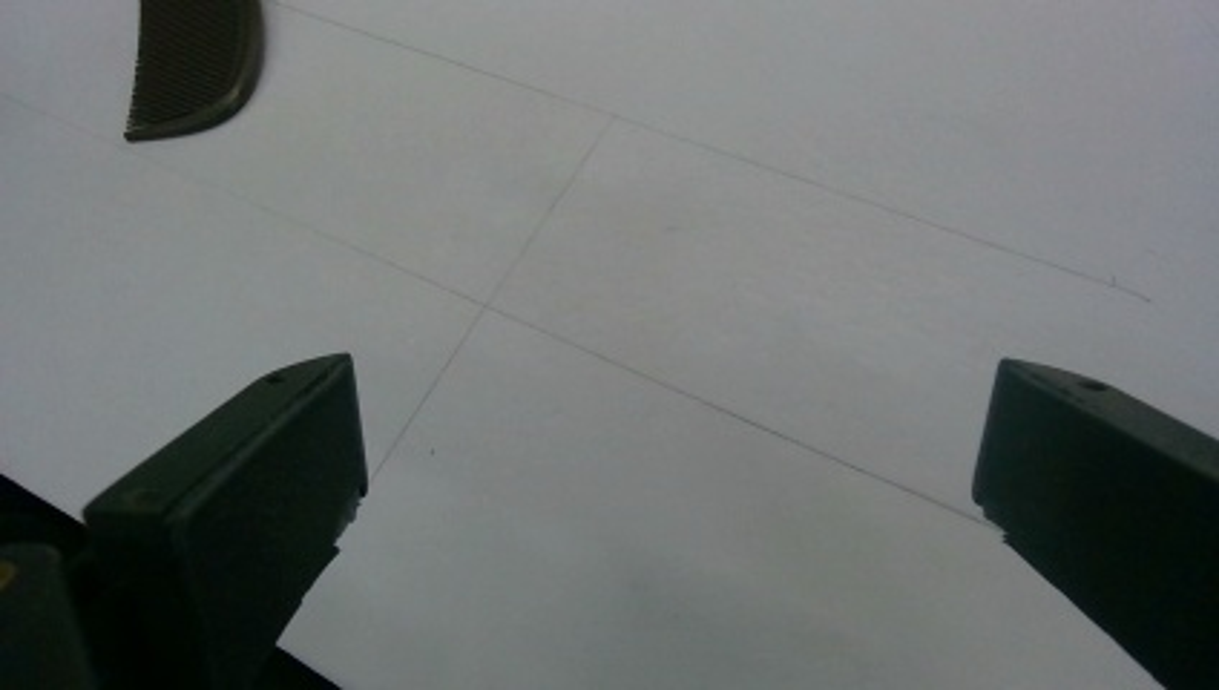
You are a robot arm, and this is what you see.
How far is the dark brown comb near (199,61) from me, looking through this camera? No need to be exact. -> 10 inches
